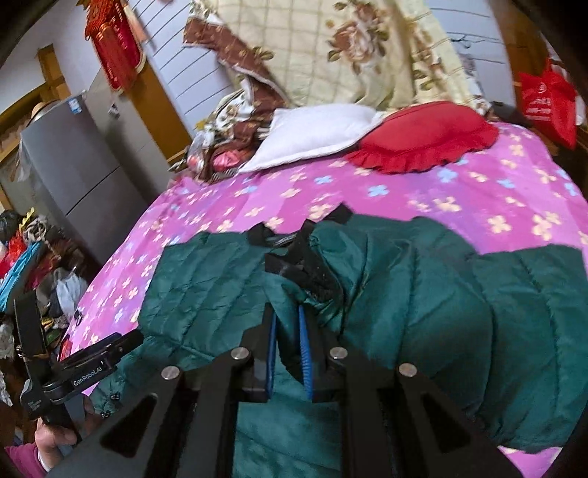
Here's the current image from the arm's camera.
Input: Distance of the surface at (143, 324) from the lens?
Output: Its depth is about 29.5 cm.
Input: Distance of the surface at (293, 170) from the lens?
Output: Its depth is about 57.4 cm.
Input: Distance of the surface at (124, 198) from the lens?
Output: Its depth is about 125.3 cm.
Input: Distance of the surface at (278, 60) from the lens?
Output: Its depth is about 63.9 cm.
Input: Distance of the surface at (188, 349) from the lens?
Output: Its depth is about 24.1 cm.
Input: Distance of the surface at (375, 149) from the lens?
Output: Its depth is about 42.1 cm.
